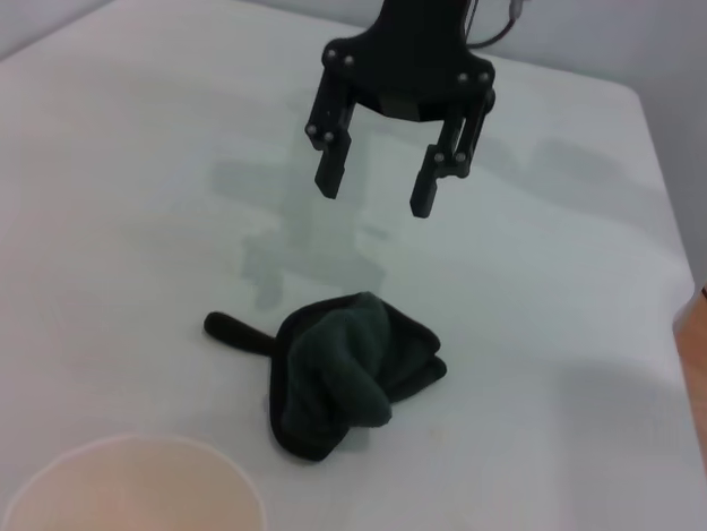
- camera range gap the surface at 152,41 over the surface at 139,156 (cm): 17.4
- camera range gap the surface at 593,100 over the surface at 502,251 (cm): 25.7
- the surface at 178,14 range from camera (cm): 76.3
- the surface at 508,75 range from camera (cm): 77.2
